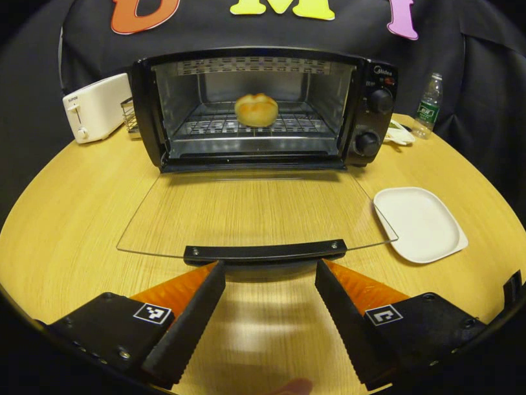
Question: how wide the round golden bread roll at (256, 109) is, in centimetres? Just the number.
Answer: 6.7

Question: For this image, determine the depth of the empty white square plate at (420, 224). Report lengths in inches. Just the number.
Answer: 8.3

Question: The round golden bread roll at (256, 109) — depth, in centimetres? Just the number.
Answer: 28.4

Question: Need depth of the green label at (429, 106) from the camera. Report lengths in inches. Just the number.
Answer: 14.7

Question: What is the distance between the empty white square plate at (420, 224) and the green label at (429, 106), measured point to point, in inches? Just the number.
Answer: 14.5

